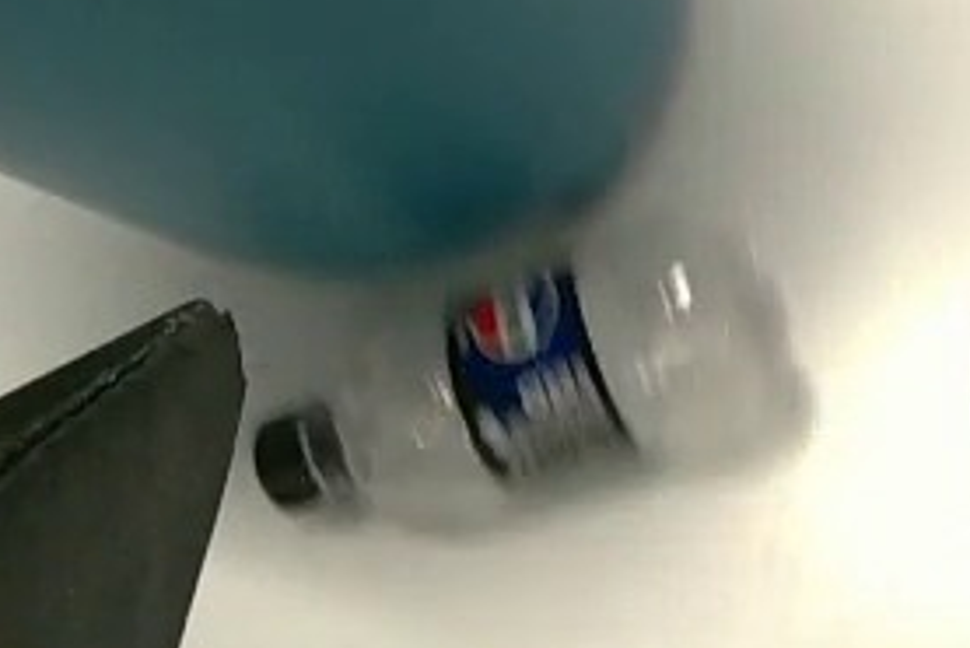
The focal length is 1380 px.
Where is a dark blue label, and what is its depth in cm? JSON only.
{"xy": [534, 397], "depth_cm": 36.4}
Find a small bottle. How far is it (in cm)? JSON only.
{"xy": [628, 359], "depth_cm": 36.2}
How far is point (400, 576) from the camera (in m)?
0.413
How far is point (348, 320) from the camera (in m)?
0.445
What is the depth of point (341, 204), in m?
0.346
